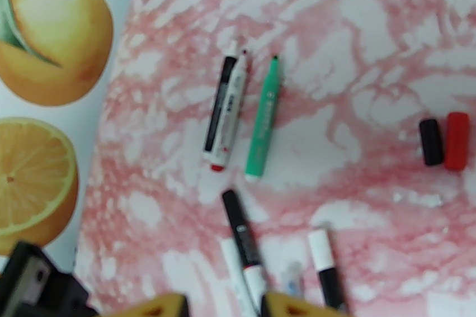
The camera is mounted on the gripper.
[request] Quick check: is the green pen near column 271, row 89 more than 46 cm away from the fingertips on the gripper, as the crow flies?
[reply] no
[request] Relative to the green pen near column 271, row 89, where is the white red-ended pen near column 226, row 133 along the camera's left/right, up/down and forward/back axes?
[reply] left 4.1 cm, down 4.1 cm, forward 3.0 cm
